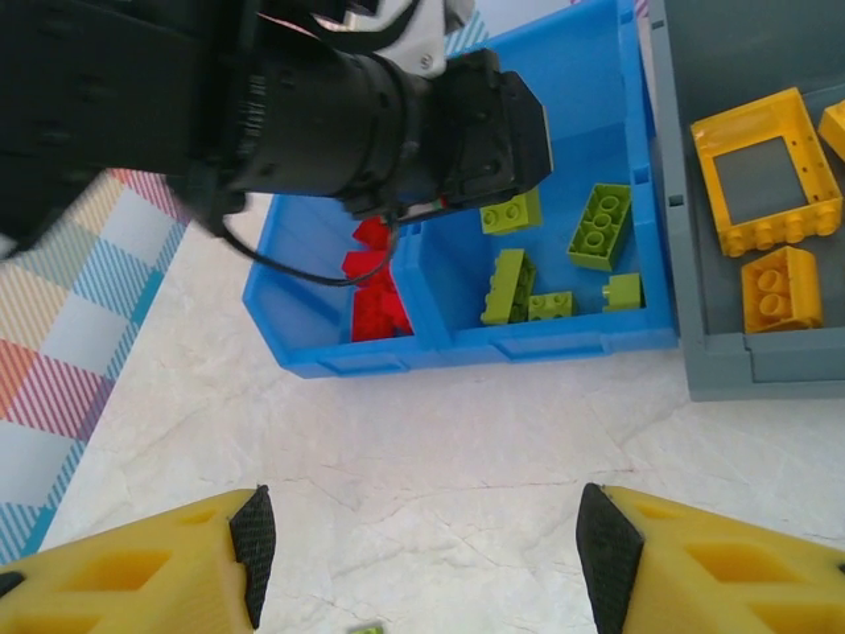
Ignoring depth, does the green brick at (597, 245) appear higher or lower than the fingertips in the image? Higher
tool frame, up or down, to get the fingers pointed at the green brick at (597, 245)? Down
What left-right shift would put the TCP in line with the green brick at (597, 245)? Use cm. 12.8cm to the right
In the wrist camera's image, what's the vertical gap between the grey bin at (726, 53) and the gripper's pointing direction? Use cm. 8.0cm up
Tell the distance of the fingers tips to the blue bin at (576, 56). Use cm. Approx. 39.8cm
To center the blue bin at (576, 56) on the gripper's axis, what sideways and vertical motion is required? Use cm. 11.8cm to the right; 7.9cm up
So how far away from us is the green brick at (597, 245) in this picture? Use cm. Approx. 37.6cm
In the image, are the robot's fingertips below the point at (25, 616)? No
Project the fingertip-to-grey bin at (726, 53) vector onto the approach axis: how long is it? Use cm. Approx. 33.1cm
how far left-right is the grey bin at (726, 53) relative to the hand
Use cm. 21.0cm to the right
